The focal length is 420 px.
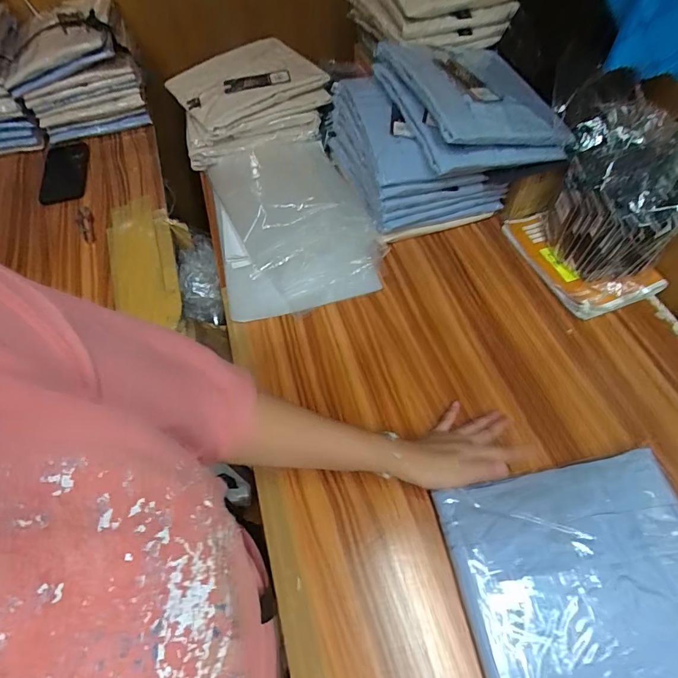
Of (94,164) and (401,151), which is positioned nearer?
(401,151)

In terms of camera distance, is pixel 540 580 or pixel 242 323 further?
pixel 242 323

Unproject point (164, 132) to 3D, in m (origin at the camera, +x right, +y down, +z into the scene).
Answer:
(-0.517, -0.610, 1.229)

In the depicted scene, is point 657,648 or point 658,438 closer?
point 657,648

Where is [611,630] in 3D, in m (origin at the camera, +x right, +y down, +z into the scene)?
(0.245, 0.262, 0.374)

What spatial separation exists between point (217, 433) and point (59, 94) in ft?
2.861

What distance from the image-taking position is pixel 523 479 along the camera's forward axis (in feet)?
1.534

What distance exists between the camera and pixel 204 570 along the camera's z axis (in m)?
0.220

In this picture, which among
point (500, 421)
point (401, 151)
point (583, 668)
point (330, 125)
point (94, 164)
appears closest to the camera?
point (583, 668)

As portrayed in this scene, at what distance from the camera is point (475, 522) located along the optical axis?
0.440 meters

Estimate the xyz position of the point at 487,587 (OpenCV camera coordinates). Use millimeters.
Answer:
(144, 241, 403)

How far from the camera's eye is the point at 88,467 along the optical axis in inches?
7.43

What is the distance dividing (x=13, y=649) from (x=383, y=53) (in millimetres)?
785

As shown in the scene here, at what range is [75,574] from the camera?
0.542ft

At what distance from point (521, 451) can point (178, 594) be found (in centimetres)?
36.9

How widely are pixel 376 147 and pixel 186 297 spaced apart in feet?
1.231

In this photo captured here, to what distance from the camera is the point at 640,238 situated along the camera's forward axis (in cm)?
52.5

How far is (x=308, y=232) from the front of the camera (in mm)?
655

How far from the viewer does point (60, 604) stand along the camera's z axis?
0.522 feet

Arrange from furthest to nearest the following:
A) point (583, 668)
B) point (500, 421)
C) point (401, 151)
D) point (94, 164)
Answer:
point (94, 164) → point (401, 151) → point (500, 421) → point (583, 668)

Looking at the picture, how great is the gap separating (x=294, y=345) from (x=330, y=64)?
69.1cm

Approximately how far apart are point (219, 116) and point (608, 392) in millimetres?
757

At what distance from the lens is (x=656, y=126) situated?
0.448m
